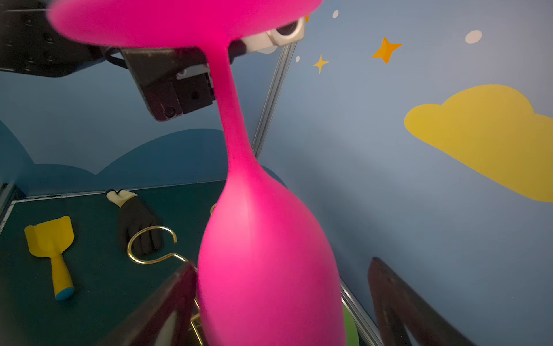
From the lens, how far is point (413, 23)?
0.437 metres

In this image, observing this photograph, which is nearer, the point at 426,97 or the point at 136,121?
the point at 426,97

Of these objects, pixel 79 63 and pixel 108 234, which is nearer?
pixel 79 63

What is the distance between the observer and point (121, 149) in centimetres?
64.0

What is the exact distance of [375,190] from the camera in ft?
1.659

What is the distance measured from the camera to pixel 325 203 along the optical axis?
63.0 cm

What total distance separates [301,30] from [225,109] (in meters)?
0.145

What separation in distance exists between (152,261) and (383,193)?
1.972 feet

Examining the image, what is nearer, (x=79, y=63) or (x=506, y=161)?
(x=79, y=63)

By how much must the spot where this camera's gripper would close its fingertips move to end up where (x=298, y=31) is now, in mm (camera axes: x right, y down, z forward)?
(19, -158, 82)

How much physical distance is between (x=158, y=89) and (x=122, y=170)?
707 mm

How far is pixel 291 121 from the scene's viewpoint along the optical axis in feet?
2.479

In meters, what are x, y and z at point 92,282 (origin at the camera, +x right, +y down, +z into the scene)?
(-0.407, 0.256, 0.425)

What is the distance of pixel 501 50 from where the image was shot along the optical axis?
0.337 meters

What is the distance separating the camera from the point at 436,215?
408mm

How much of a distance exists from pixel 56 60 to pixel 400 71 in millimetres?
574

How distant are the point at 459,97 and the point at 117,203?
89.0 centimetres

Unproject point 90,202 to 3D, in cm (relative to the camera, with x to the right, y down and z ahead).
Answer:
(-55.4, 12.1, 57.2)

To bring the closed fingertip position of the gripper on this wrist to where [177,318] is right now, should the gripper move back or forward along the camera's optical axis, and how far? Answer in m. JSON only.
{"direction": "back", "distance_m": 0.018}

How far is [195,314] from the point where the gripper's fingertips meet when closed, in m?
0.464

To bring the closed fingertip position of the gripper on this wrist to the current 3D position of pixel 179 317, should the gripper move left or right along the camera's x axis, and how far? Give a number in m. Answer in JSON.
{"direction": "left", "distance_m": 0.038}

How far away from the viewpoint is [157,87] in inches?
5.53

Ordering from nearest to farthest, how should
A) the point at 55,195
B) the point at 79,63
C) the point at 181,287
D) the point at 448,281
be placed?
the point at 181,287
the point at 79,63
the point at 448,281
the point at 55,195

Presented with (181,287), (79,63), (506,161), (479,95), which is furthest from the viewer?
(479,95)

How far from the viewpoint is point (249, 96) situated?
0.779m

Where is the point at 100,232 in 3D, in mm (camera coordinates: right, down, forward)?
(-473, 184, 515)

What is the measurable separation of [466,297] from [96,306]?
2.414 ft
